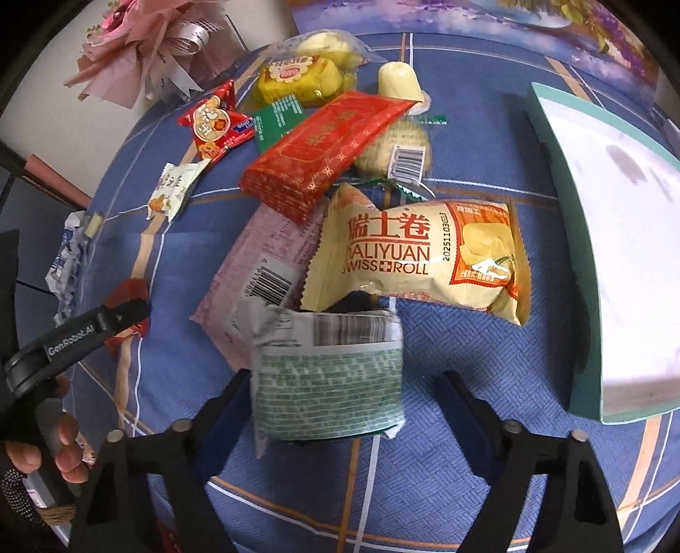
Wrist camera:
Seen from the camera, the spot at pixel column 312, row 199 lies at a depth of 11.2 centimeters.
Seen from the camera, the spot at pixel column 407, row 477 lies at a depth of 10.5 centimeters.
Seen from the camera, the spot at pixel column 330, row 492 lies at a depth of 11.2 centimeters.
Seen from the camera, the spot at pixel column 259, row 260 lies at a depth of 11.6 centimeters.
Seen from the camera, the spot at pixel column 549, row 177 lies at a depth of 12.0 centimeters.
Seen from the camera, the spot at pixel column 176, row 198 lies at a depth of 17.6 centimeters.
